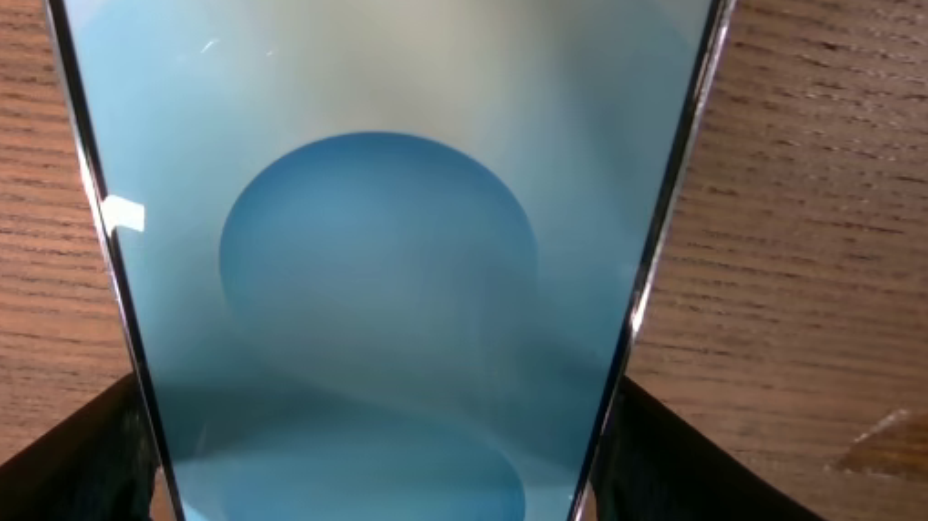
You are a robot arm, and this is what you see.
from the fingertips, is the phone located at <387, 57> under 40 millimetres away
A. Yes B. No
B
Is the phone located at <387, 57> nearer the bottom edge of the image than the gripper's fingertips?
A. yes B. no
B
